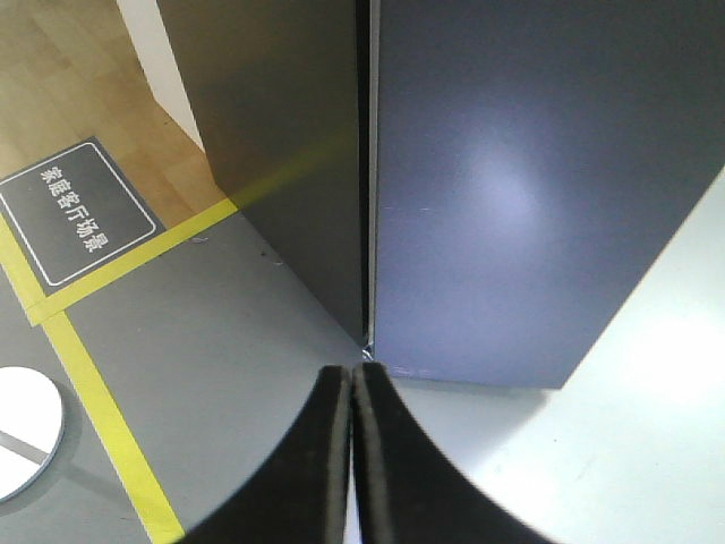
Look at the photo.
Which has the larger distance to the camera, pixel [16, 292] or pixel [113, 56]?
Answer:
Pixel [113, 56]
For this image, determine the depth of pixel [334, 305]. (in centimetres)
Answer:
117.2 centimeters
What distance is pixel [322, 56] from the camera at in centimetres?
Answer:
64.7 centimeters
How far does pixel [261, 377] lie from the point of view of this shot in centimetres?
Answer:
118.7 centimeters
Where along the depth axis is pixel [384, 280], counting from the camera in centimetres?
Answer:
85.8 centimeters
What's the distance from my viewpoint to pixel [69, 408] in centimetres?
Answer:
117.1 centimeters
